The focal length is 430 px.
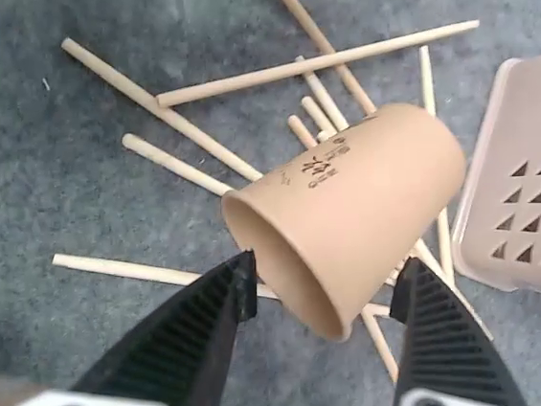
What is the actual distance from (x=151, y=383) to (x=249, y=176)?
0.434 ft

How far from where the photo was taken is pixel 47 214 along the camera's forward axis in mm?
175

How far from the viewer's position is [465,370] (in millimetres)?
86

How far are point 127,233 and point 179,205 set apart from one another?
0.025 metres

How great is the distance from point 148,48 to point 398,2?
0.478ft

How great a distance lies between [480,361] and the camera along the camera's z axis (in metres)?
0.088

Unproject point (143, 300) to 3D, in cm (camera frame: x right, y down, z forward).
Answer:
(-5.5, 4.2, 19.0)

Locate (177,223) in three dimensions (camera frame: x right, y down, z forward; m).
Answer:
(-0.042, 0.009, 0.196)

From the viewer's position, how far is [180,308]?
0.102 m

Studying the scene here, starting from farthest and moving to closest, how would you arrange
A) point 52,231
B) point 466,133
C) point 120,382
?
point 466,133 > point 52,231 > point 120,382

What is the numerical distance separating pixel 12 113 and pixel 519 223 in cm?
23.7

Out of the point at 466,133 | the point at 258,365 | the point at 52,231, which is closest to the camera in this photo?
the point at 52,231

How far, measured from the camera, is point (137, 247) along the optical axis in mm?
189

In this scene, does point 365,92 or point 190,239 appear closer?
point 190,239

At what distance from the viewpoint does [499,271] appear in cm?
23.5

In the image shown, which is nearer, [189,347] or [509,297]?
[189,347]

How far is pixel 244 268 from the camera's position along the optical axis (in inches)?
4.77

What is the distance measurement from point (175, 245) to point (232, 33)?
4.03 inches

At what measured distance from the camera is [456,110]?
0.262 meters

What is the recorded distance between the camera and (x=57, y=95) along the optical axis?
0.175 m

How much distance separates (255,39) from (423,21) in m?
0.110

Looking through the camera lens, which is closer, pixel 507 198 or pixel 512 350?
pixel 507 198

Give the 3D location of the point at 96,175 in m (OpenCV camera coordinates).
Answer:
(-0.072, -0.011, 0.182)
